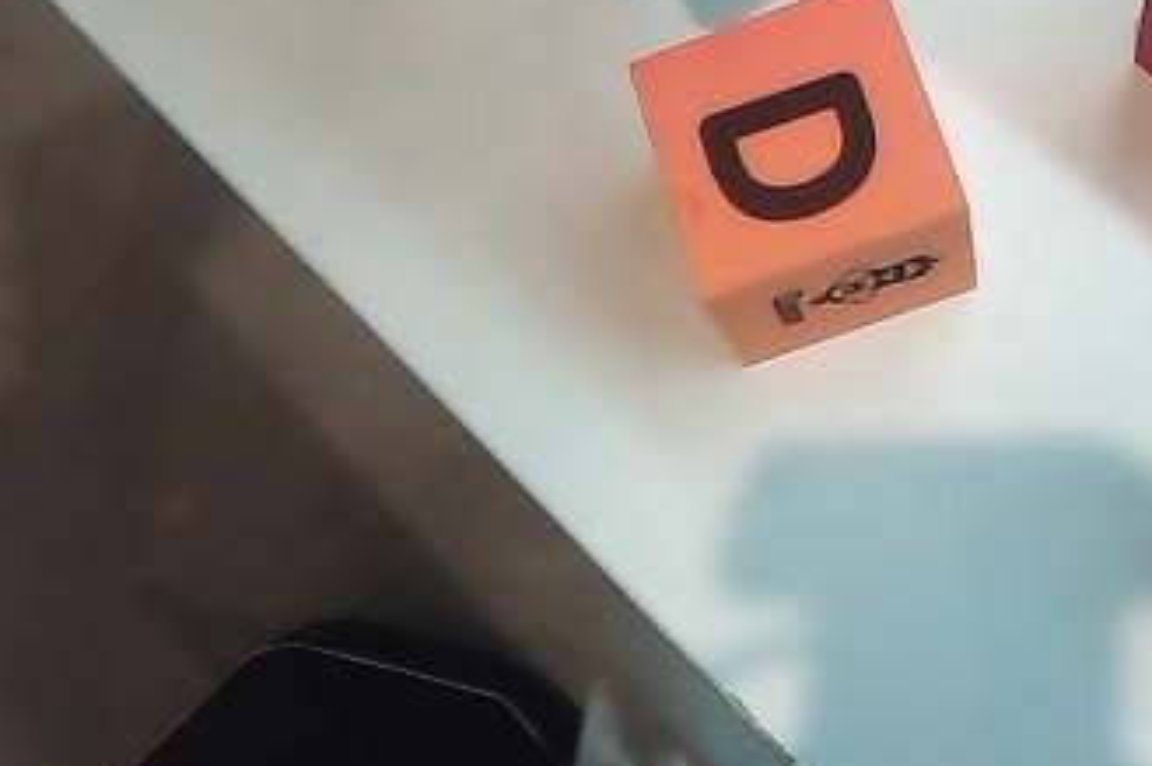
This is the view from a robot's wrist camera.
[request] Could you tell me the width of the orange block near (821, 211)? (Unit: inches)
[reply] 2.0
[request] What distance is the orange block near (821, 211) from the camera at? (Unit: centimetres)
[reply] 28.4
